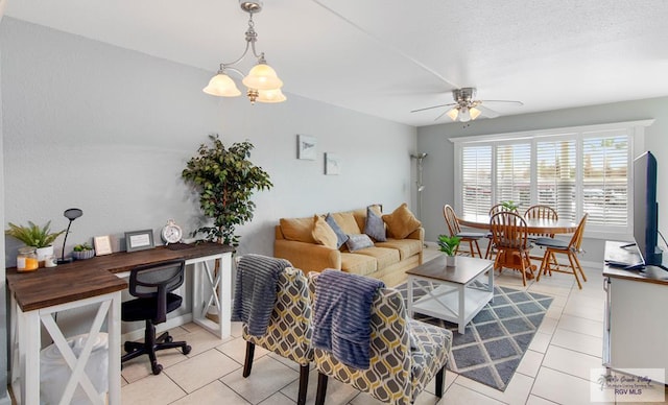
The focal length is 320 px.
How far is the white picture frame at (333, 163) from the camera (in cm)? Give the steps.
Edge pixels: (332, 152), (332, 175)
Real size ≈ 33.8 cm
Size in the image = 175 - 152 = 23 px
Depth = focal length × real size / size in the image = 320 × 33.8 / 23 = 470.3 cm
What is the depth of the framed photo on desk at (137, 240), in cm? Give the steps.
Edge pixels: (125, 242), (153, 238)
Real size ≈ 24.9 cm
Size in the image = √((153 - 125)² + (242 - 238)²) = 28 px
Depth = focal length × real size / size in the image = 320 × 24.9 / 28 = 284.6 cm
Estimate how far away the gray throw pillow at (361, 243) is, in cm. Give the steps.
Edge pixels: (345, 243), (372, 240)
Real size ≈ 36.7 cm
Size in the image = √((372 - 345)² + (243 - 240)²) = 27 px
Depth = focal length × real size / size in the image = 320 × 36.7 / 27 = 435.0 cm
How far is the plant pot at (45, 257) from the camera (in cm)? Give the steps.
Edge pixels: (45, 246), (45, 267)
Real size ≈ 14.1 cm
Size in the image = 267 - 246 = 21 px
Depth = focal length × real size / size in the image = 320 × 14.1 / 21 = 214.9 cm
